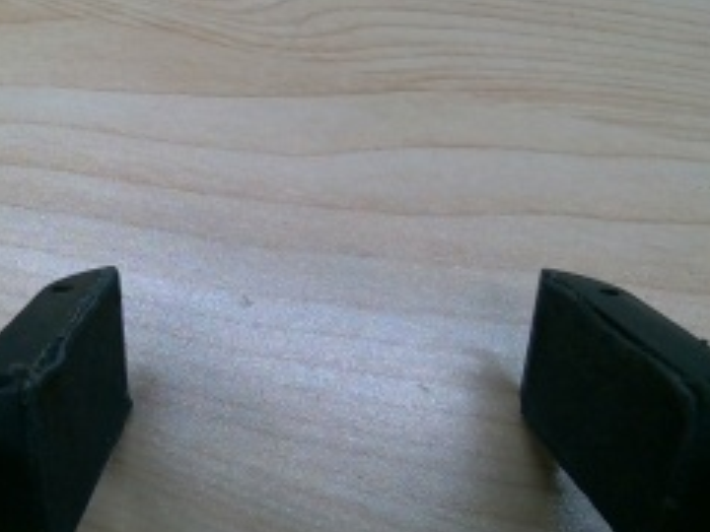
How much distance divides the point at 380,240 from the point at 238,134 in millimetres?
38

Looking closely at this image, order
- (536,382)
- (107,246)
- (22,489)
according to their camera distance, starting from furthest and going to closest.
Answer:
(107,246) > (536,382) > (22,489)

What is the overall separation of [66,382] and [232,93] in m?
0.09

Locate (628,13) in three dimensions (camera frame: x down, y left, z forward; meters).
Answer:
(-0.059, -0.063, 0.162)

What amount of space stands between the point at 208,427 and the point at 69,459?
0.108ft

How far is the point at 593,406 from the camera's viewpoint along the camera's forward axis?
8.0 cm

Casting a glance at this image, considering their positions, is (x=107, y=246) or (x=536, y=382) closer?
(x=536, y=382)

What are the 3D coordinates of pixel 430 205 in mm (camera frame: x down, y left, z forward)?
(-12, -14, 127)

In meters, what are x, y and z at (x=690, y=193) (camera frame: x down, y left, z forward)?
(-0.014, -0.065, 0.135)

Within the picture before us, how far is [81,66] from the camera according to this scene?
5.40 inches

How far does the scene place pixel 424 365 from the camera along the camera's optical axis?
4.33 inches

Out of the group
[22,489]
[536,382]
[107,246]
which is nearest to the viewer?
[22,489]

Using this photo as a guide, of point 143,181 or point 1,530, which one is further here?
point 143,181

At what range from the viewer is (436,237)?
4.87 inches

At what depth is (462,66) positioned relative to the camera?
148 mm

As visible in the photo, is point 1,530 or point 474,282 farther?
point 474,282

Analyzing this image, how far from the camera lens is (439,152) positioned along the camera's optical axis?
134mm

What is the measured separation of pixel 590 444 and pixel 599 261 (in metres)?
0.05

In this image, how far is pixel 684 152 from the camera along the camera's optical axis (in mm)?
141

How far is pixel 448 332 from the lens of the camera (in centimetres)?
11.4

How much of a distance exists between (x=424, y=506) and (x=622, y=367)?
3.9 cm

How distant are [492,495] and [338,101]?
8.4cm

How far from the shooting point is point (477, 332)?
0.11m
